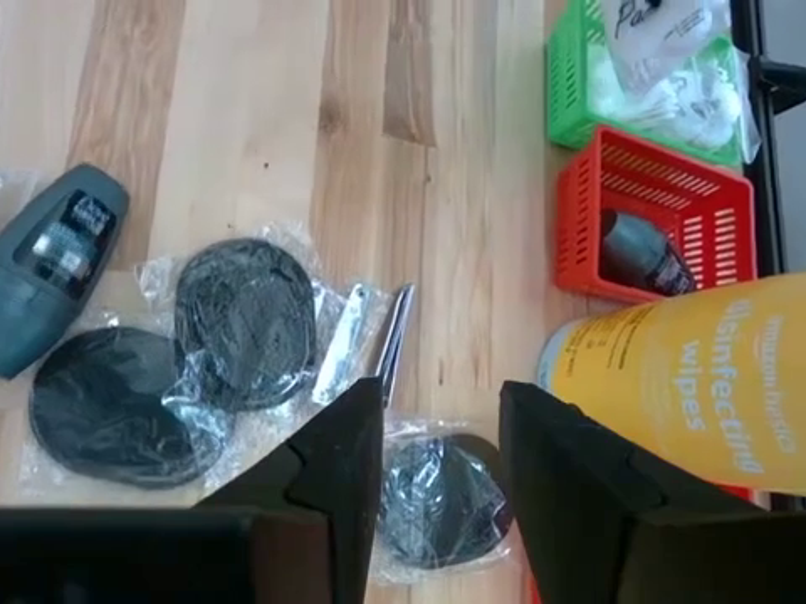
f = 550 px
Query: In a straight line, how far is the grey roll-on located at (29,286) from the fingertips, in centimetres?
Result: 21.1
